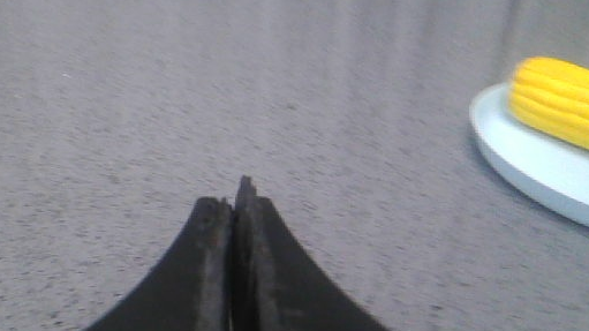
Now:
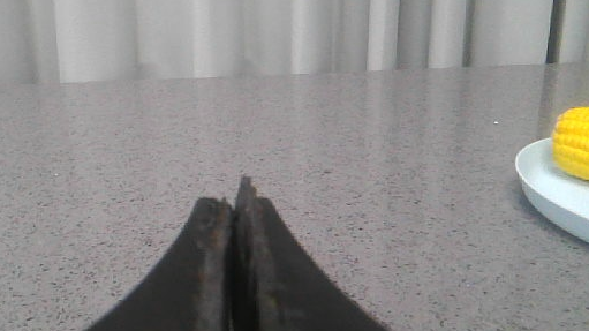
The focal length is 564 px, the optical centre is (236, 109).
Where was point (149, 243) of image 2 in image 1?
[115, 181]
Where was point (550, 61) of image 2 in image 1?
out of view
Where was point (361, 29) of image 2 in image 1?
out of view
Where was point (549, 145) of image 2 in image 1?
[506, 93]
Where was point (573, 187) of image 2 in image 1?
[522, 136]
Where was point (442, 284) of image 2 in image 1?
[392, 235]
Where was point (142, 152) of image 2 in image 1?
[106, 74]
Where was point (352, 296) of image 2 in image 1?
[308, 245]
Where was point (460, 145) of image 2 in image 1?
[422, 82]
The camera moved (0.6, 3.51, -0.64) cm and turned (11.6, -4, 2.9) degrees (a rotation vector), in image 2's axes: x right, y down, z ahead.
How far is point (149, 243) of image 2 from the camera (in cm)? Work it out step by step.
Match in image 1: (115, 181)
Lens distortion: small
With the camera's turn undone = (115, 181) rotated by (-11.6, 4, -2.9) degrees = (158, 306)
Parallax in y = 306 − 243 = 63 px
Pixels from centre = 306 − 109 = 197 px
Depth = (focal length × move down − pixels from centre × move ahead) ÷ parallax = (564 × 3.51 − 197 × (-0.64)) ÷ 63 = (1979.64 − (-126.08)) ÷ 63 = 2105.72 ÷ 63 = 33.4 cm
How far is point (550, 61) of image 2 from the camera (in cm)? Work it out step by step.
Match in image 1: out of view, so can't triangulate
Estimated depth ≈ 78.4 cm
